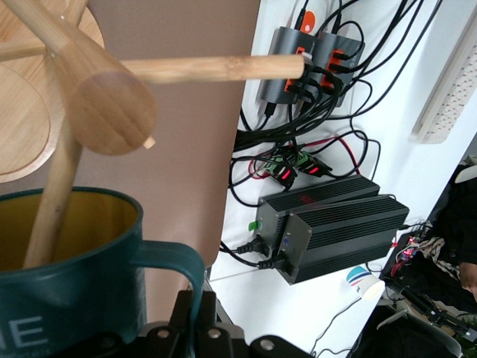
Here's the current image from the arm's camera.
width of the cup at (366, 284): 5.8 cm
